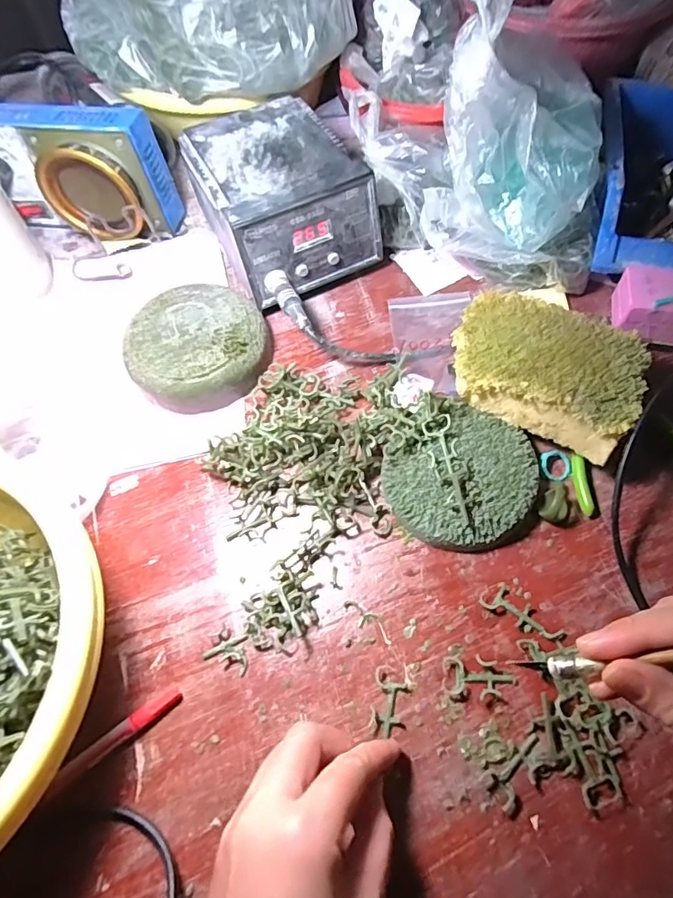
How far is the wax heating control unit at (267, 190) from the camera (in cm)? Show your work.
Edge pixels: (255, 107), (324, 287)
True span: about 16.1 cm
Span in the image = sqrt((324 - 255)^2 + (287 - 107)^2) = 193 px
Focal length: about 520 px
Depth = focal length * true span / span in the image = 520 * 16.1 / 193 = 43.4 cm
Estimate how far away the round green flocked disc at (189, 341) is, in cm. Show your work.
Edge pixels: (122, 349), (273, 349)
True span: about 11.6 cm
Span in the image = 273 - 122 = 151 px
Depth = focal length * true span / span in the image = 520 * 11.6 / 151 = 39.9 cm
